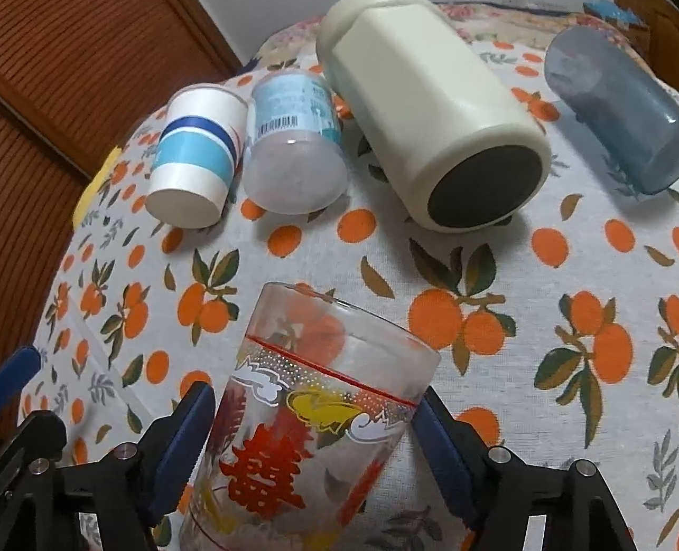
distance camera the spot at 40,286
No need to be exact.
20 inches

Which is the more distant of the spot at 486,203 and the spot at 151,311?
the spot at 151,311

I need to know which is nearer the camera, the spot at 207,147 or the spot at 60,250.
the spot at 207,147

Which is nearest the camera out of the spot at 415,541 and the spot at 105,140?
the spot at 415,541

how far is it the spot at 40,286 to the spot at 60,250
No need to be exact.
4 inches

